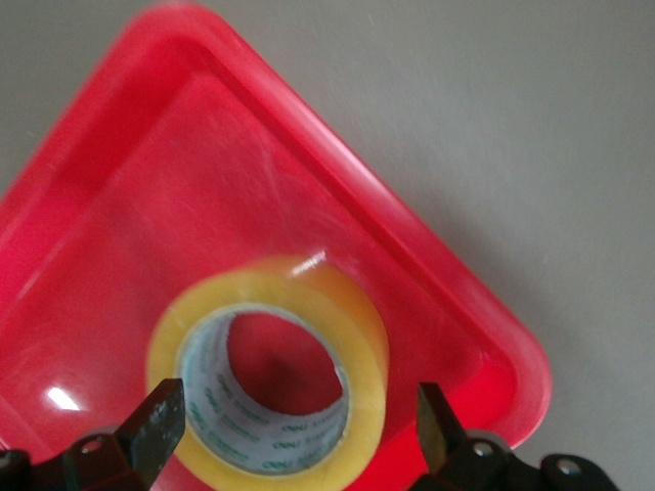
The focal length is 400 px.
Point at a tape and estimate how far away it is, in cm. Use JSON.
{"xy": [239, 445], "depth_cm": 19.9}
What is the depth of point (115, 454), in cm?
10.3
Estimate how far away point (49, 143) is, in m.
0.199
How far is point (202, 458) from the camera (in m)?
0.188
